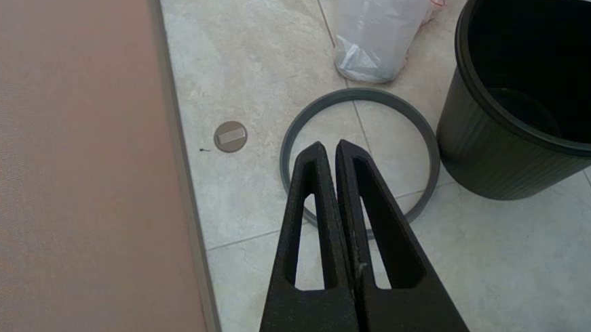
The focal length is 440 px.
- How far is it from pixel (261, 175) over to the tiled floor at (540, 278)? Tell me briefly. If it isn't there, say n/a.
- A straight line from pixel (261, 175) to the tiled floor at (540, 278) would be 18.9 inches long.
